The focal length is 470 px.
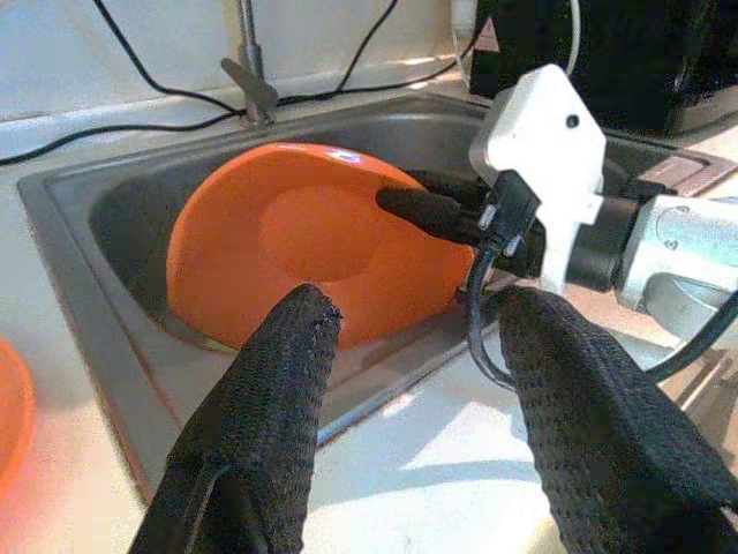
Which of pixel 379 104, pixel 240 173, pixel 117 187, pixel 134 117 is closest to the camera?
pixel 240 173

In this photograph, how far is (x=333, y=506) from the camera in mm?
169

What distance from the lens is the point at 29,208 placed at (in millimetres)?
377

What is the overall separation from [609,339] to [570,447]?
0.062ft

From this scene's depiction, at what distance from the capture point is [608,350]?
0.239ft

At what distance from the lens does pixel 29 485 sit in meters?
0.18

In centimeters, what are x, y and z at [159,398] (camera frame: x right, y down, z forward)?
(-9.7, 5.3, 20.8)

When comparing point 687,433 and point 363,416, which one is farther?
point 363,416

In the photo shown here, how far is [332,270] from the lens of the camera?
0.34 metres

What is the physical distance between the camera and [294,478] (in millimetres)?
69

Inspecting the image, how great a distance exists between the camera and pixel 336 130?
579 millimetres

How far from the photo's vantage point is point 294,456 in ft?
0.23

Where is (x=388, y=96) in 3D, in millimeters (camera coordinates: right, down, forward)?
(20, -272, 685)

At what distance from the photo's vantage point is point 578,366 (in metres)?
0.07

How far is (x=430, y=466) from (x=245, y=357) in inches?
5.12

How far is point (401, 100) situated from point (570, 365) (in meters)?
0.64

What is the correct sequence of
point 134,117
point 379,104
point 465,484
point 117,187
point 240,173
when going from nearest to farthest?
1. point 465,484
2. point 240,173
3. point 117,187
4. point 134,117
5. point 379,104

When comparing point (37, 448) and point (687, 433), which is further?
point (37, 448)

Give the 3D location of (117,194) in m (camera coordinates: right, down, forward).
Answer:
(-0.236, -0.079, 0.423)

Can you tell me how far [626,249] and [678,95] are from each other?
0.40m

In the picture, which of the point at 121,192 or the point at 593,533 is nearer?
the point at 593,533

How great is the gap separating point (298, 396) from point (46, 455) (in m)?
0.18

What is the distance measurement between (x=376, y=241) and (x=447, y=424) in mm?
150
